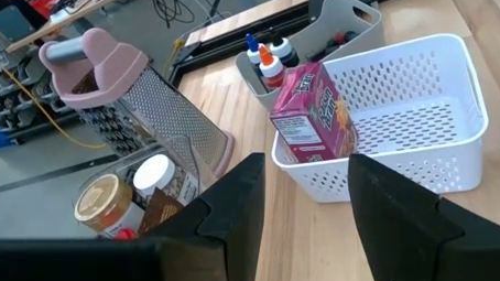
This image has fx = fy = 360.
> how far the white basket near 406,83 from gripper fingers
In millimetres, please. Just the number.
345
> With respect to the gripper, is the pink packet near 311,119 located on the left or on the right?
right
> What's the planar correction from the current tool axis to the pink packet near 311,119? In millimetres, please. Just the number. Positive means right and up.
(21, -64)
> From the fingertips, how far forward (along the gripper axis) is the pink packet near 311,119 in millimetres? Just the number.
207
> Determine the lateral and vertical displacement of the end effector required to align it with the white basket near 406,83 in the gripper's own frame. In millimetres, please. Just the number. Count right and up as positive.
(142, -58)
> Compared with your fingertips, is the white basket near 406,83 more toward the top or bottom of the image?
top
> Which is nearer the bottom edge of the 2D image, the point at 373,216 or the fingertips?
the point at 373,216
